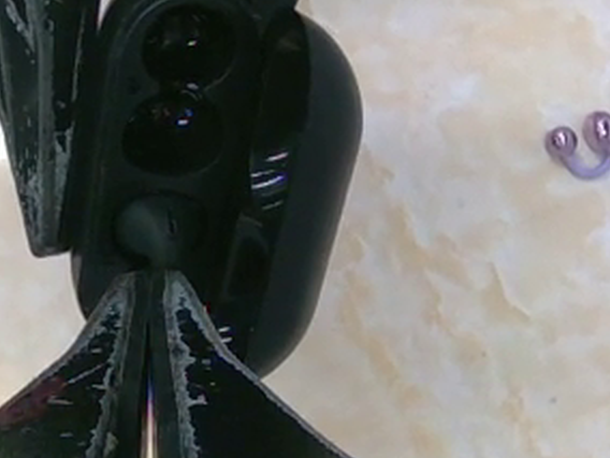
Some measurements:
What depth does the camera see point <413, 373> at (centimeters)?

It's roughly 38.2 cm from the lens.

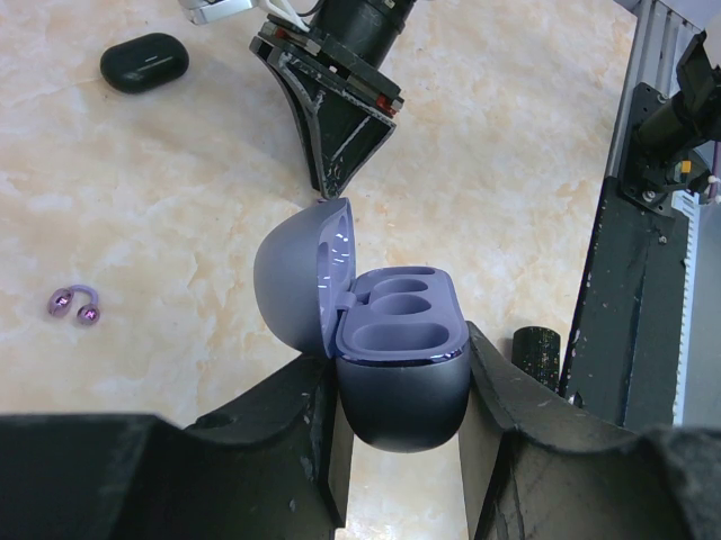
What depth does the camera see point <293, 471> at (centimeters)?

It's roughly 7.2 cm from the lens.

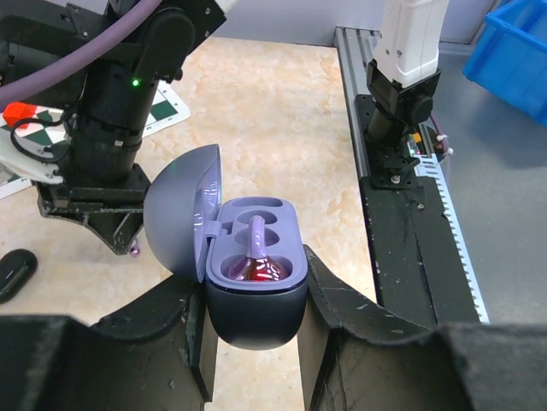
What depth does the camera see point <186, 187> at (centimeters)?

It's roughly 9.8 cm from the lens.

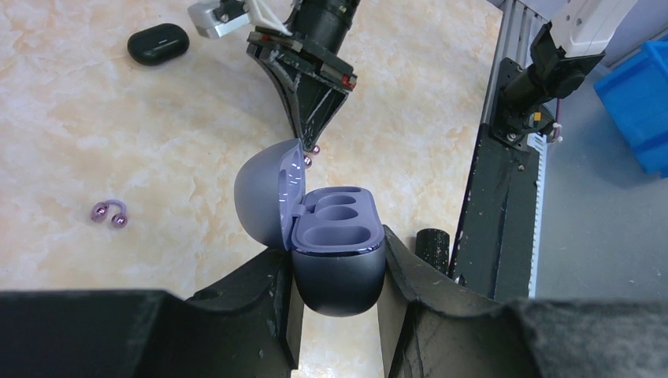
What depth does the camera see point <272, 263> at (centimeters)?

It's roughly 9.6 cm from the lens.

